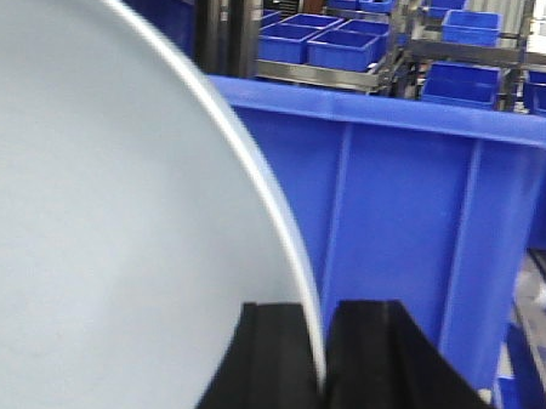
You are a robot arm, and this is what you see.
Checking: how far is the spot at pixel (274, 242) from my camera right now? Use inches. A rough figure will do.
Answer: It's roughly 5 inches from the lens.
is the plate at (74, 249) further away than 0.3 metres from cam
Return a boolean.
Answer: false
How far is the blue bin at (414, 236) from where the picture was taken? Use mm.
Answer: Depth: 306 millimetres.
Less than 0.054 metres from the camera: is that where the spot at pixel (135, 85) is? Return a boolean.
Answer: false
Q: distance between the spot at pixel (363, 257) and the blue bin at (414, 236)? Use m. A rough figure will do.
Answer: I'd say 0.03 metres.
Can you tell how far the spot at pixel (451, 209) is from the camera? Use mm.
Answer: It's roughly 297 millimetres from the lens.
